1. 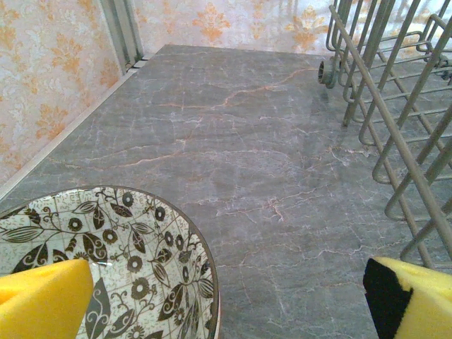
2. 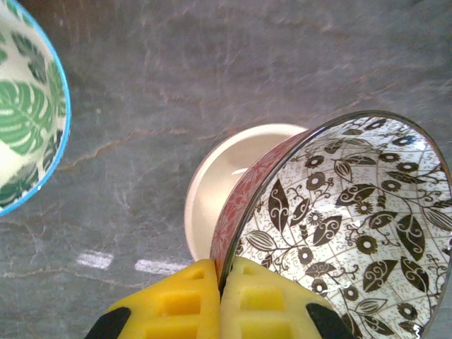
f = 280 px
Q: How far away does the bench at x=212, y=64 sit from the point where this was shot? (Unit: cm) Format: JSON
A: {"value_cm": 22.1}
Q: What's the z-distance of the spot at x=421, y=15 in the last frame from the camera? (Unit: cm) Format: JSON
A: {"value_cm": 25.2}
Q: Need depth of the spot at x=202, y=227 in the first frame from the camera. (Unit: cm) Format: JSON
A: {"value_cm": 20.7}
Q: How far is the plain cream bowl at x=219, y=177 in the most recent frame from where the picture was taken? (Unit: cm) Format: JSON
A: {"value_cm": 21.4}
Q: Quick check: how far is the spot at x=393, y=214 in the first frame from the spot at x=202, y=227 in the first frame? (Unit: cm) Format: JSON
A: {"value_cm": 14.4}
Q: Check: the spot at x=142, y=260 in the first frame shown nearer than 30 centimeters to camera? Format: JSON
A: {"value": true}
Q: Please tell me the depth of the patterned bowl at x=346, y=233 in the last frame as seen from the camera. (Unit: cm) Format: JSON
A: {"value_cm": 15.0}
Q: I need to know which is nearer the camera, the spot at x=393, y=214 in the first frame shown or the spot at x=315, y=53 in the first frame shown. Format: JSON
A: {"value": "spot at x=393, y=214 in the first frame shown"}
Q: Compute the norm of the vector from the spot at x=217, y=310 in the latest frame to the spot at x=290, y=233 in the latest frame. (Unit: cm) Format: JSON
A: {"value_cm": 9.3}
